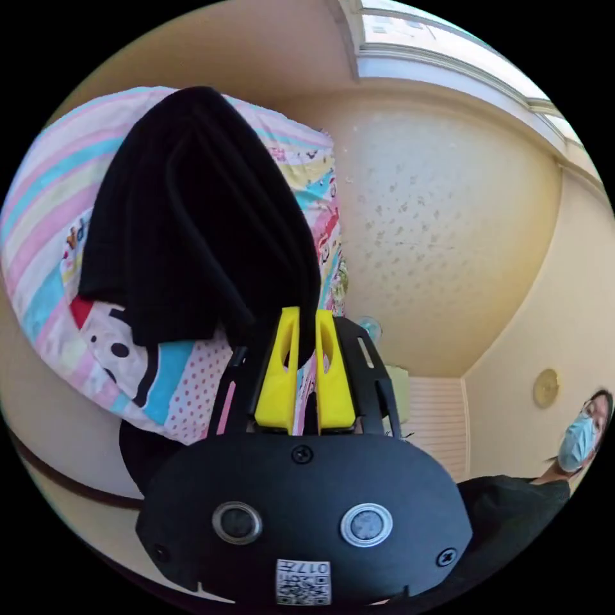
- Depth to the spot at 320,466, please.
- 1.7 inches.
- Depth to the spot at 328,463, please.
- 1.7 inches.
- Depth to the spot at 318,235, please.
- 34.0 inches.
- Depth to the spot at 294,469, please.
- 1.7 inches.
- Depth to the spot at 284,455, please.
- 1.8 inches.
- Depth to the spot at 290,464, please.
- 1.7 inches.
